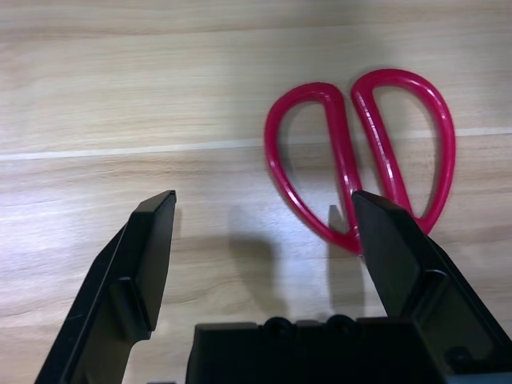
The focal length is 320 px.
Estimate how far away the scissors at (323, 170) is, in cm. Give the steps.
Real span ~ 4.0 cm
Endpoints: (275, 180), (355, 164)
Span in pixels = sqrt((355 - 275)**2 + (180 - 164)**2) = 82 px
Depth = focal length * real span / span in pixels = 320 * 4.0 / 82 = 15.6 cm
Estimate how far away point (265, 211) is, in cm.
15.5
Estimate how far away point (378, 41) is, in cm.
16.0
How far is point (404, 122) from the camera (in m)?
0.161
